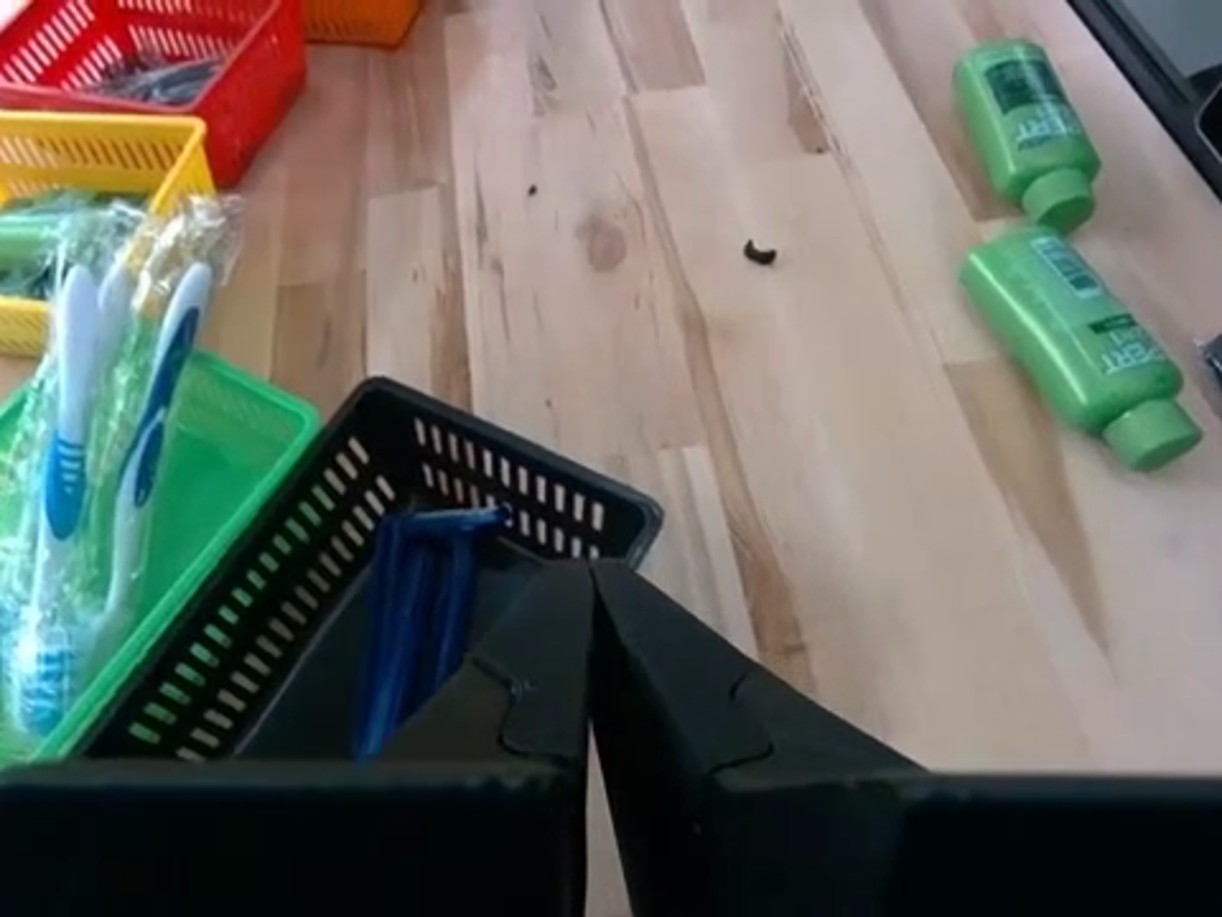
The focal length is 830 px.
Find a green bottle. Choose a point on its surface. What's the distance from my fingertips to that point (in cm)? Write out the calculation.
Where the fingertips would meet: at (585, 610), depth: about 11.0 cm
Green bottle: at (1106, 378), depth: about 28.2 cm
Forward = object depth - fingertip depth = 28.2 - 11.0 = 17.2 cm
Right of the fingertips: about 19.6 cm
Down from the fingertips: about -4.9 cm
Distance = sqrt(forward^2 + right^2 + down^2) = sqrt(17.2^2 + 19.6^2 + (-4.9)^2) = 26.5 cm
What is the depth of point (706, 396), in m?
0.33
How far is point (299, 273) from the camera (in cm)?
39.9
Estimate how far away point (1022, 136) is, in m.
0.34
